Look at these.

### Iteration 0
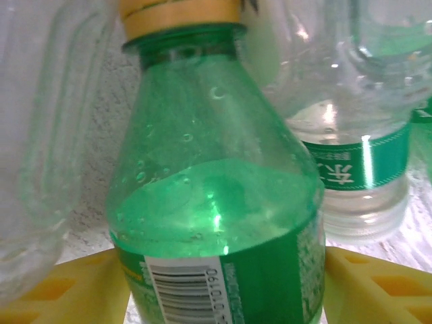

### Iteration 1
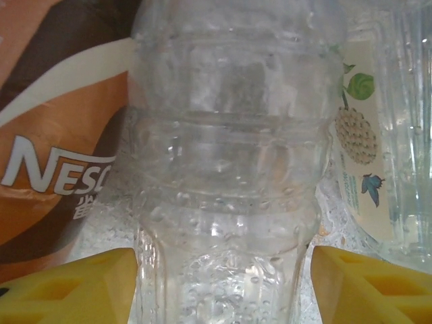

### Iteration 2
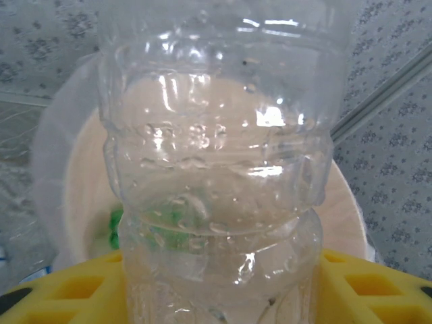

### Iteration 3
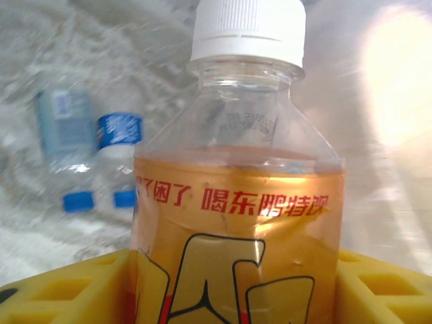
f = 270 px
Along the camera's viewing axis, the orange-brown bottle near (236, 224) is 0.05 meters out.
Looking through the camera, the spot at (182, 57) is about 0.48 meters away.
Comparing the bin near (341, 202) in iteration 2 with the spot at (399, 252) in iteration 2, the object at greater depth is the spot at (399, 252) in iteration 2.
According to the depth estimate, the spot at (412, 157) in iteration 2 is 0.70 meters from the camera.
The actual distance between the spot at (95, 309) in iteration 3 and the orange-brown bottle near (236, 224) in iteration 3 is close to 0.04 meters.
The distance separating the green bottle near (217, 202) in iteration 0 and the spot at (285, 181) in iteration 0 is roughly 0.02 meters.
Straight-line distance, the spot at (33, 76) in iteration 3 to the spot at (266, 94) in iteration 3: 0.40 meters.
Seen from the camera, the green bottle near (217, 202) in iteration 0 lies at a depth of 0.06 meters.
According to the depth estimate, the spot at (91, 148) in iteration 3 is 0.30 meters from the camera.
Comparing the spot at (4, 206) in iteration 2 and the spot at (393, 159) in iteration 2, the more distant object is the spot at (393, 159) in iteration 2.
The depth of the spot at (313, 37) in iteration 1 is 0.13 meters.
